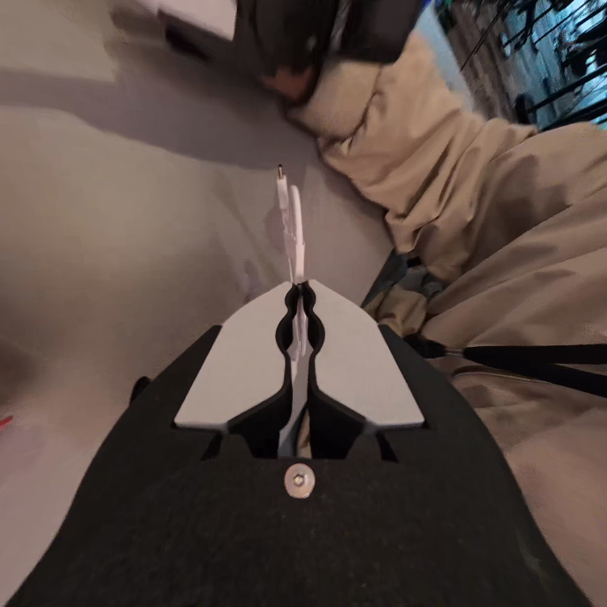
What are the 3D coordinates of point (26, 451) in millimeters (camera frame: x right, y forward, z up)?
(-155, 142, -83)

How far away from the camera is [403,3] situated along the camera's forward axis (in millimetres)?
110

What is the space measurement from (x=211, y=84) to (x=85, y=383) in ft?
0.833

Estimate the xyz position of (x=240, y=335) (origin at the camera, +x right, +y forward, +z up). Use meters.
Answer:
(-0.022, 0.090, -0.011)

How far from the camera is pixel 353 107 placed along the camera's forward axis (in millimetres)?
229

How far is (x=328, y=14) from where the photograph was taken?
0.538 feet

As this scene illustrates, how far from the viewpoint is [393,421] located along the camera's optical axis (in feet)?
0.207

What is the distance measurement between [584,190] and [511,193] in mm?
62

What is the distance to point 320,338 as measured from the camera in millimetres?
91

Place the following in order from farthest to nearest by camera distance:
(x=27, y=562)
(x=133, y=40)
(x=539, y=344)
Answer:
(x=539, y=344) > (x=133, y=40) > (x=27, y=562)

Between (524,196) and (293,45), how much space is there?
301 mm

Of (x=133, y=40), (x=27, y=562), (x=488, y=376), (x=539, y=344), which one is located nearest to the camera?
(x=27, y=562)

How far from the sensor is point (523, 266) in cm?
29.2

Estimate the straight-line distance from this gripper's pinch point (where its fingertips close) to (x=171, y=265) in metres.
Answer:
0.110

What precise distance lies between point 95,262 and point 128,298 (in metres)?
0.029

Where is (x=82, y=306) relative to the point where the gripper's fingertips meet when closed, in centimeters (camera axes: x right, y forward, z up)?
(-13.8, 1.8, -1.2)

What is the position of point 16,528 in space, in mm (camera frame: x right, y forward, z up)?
(-156, 138, -122)

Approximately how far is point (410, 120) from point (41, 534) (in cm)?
40.2

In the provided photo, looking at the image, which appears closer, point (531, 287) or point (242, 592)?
point (242, 592)

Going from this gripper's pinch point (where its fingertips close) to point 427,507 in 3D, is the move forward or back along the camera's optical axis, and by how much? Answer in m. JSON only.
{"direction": "back", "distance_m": 0.098}

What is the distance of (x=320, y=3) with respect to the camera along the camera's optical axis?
15.8 centimetres

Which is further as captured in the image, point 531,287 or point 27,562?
point 531,287

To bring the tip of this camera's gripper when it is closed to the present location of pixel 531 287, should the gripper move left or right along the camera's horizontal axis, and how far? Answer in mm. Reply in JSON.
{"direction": "right", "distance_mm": 241}

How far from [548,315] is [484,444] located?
0.897ft

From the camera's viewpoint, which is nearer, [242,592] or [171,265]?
[242,592]

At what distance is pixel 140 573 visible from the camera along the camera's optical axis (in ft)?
0.127

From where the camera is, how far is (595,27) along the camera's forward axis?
3536 mm
